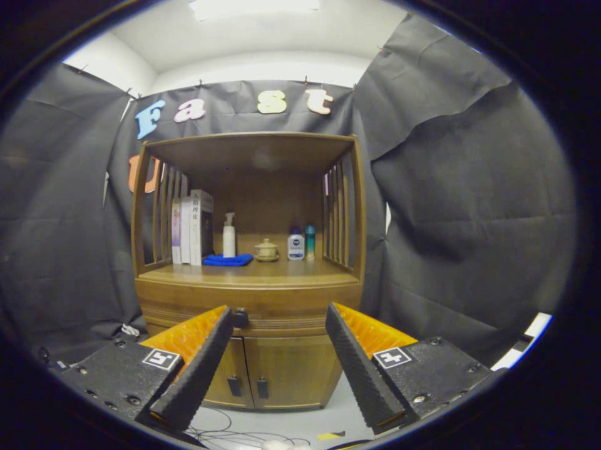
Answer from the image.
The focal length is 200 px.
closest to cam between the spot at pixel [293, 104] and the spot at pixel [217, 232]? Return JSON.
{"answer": "spot at pixel [217, 232]"}
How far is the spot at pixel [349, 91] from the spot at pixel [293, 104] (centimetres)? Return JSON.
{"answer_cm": 39.5}
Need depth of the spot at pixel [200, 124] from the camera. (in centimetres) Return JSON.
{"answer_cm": 78.4}
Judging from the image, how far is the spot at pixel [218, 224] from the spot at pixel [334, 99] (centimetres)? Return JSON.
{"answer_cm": 97.5}
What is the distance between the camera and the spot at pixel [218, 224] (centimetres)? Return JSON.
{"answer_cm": 68.2}
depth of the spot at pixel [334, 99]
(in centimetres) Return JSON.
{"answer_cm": 90.8}
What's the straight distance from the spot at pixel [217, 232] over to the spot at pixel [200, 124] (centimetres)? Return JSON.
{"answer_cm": 64.9}
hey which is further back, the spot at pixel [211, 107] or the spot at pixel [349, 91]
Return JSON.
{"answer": "spot at pixel [349, 91]"}
